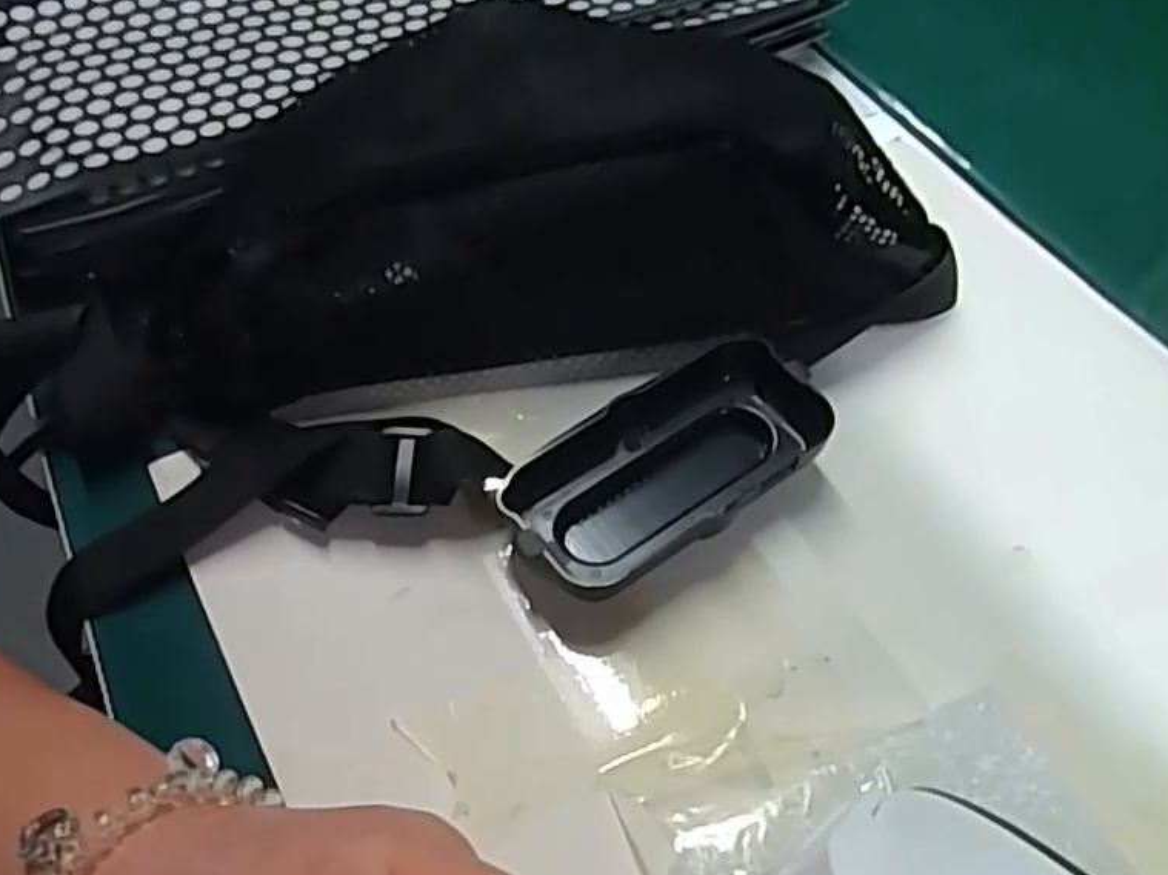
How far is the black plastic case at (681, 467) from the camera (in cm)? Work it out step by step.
Endpoints: (525, 555), (801, 377)
Real size ≈ 11.0 cm
Size in the image = √((801 - 525)² + (555 - 377)²) = 328 px
Focal length ≈ 900 px
Depth = focal length × real size / size in the image = 900 × 11.0 / 328 = 30.2 cm
